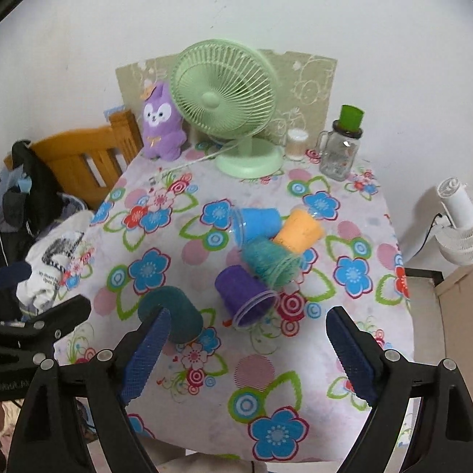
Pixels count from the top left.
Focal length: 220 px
A scanner reads this picture one horizontal line at a time, beginning with the top line. Which of the purple cup at x=246, y=296 or the blue cup at x=250, y=224 does it reach first? Format: JSON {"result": "the blue cup"}
If a curtain were drawn across the photo starting from the right edge, would the green cap at x=351, y=115 be hidden before the centre is? Format: JSON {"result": "yes"}
If something struck the green cap at x=351, y=115 on its left as seen in the photo, would the green cap at x=351, y=115 move toward the middle or the edge of the frame? Format: JSON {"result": "the edge"}
